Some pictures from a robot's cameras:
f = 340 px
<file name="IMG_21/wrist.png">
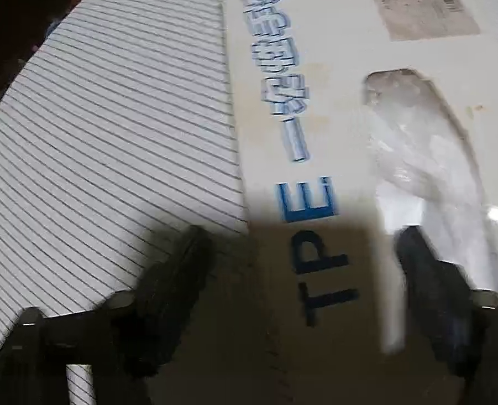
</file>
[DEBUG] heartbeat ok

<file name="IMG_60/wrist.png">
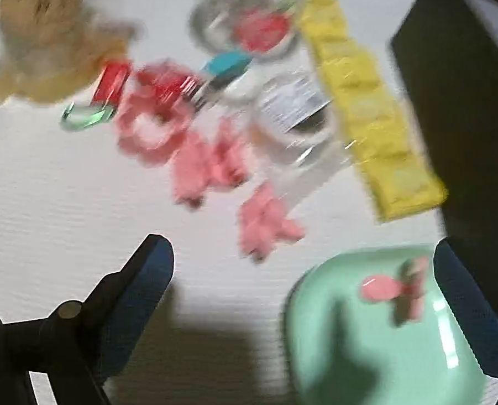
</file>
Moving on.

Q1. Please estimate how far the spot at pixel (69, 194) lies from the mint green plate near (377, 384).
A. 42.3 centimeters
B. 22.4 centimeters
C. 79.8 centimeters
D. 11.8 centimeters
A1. B. 22.4 centimeters

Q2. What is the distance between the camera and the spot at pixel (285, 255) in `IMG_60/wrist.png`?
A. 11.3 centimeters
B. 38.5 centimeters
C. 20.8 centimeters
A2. C. 20.8 centimeters

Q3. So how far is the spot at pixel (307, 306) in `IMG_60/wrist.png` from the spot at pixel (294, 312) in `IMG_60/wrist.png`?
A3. 1.2 centimeters

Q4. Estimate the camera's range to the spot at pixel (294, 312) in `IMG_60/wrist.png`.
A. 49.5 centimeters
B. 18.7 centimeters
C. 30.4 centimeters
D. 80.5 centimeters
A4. B. 18.7 centimeters

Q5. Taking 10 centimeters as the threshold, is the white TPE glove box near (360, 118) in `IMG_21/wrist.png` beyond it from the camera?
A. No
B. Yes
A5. B. Yes

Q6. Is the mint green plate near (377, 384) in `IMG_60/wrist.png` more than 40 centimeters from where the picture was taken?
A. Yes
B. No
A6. B. No

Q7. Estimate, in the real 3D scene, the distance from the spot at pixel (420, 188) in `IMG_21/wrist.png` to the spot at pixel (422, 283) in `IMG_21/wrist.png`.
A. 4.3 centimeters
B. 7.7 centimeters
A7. A. 4.3 centimeters

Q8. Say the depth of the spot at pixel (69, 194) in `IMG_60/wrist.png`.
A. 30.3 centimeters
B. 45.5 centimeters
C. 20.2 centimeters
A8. C. 20.2 centimeters

